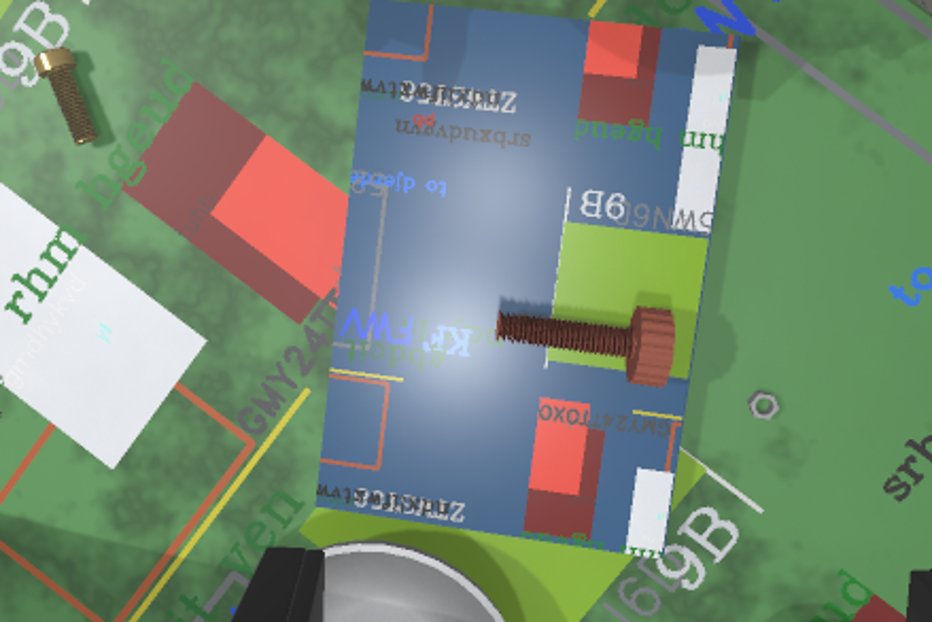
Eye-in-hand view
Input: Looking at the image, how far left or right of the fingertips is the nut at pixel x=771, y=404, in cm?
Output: 11.6 cm right
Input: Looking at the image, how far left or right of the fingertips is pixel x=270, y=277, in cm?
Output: 8.7 cm left
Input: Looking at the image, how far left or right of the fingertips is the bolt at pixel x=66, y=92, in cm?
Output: 16.9 cm left
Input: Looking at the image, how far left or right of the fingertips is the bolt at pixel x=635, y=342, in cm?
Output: 5.5 cm right
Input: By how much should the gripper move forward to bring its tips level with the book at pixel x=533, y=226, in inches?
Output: Roughly 9.5 in
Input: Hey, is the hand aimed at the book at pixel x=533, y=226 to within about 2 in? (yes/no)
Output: Yes
